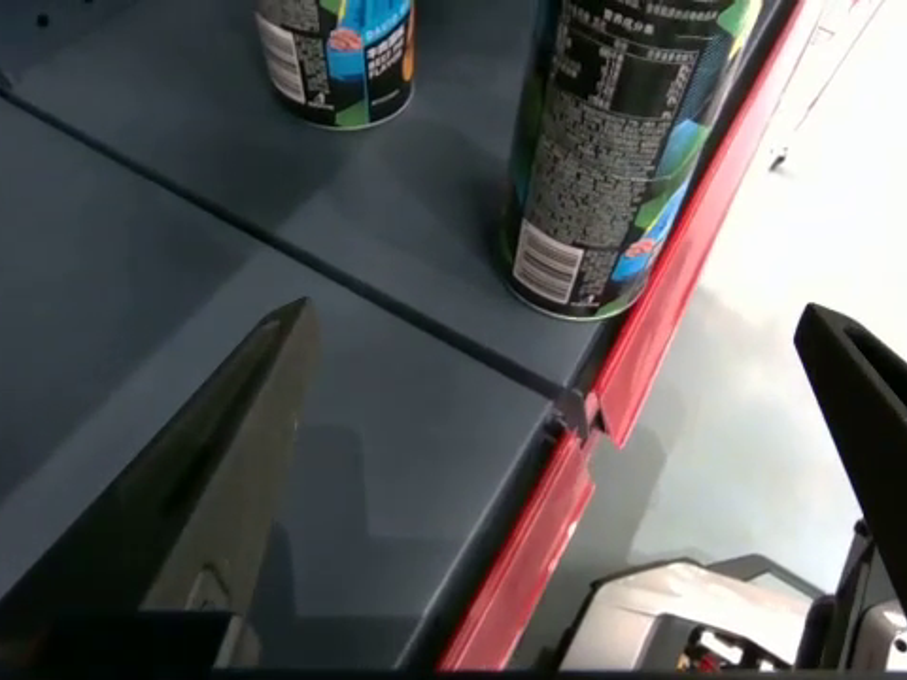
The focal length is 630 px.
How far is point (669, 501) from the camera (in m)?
1.188
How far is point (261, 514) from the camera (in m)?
0.096
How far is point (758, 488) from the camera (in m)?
1.222
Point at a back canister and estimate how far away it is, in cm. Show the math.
Location: (337, 55)
Endpoints: (267, 65), (412, 65)
Apparent size = 412 − 267 = 145 px
Physical size ≈ 6.3 cm
Distance from the camera = focal length × physical size / apparent size = 630 × 6.3 / 145 = 27.4 cm
